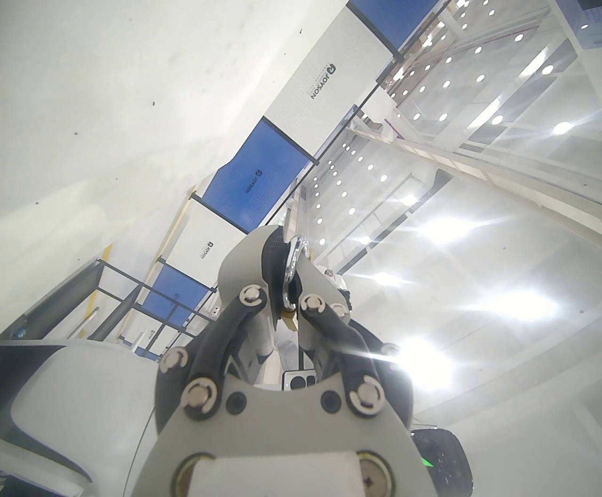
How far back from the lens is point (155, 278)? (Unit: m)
4.43 meters
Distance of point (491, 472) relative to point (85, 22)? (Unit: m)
6.55 meters
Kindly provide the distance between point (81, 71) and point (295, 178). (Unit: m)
3.20 meters
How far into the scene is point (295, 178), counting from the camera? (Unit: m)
3.14 meters
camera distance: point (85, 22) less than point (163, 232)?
Yes
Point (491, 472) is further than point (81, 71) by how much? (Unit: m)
3.44 meters
